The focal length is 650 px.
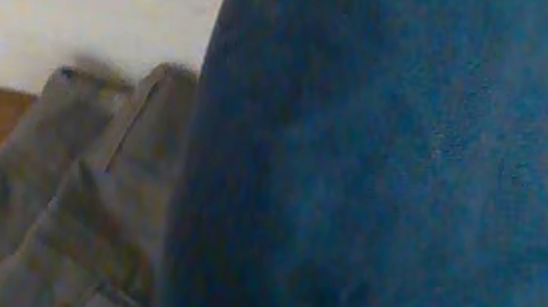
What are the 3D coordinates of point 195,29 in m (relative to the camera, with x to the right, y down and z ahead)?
(-0.030, -0.048, 0.250)

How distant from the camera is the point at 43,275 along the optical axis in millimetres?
236

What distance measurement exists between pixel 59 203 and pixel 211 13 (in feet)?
0.308

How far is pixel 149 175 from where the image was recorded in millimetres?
261

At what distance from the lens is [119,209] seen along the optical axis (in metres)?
0.251

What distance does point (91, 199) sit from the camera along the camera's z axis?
0.253 m

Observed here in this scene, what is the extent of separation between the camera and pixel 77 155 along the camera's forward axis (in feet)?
0.879

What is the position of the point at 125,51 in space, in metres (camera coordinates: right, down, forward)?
(-0.063, -0.043, 0.271)

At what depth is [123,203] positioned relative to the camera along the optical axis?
0.252m

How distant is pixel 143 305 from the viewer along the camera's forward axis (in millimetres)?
235

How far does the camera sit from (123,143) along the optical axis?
0.883ft

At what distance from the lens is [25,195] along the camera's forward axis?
25.1 cm

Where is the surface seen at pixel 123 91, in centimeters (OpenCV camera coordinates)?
(-6.7, -2.8, 28.6)
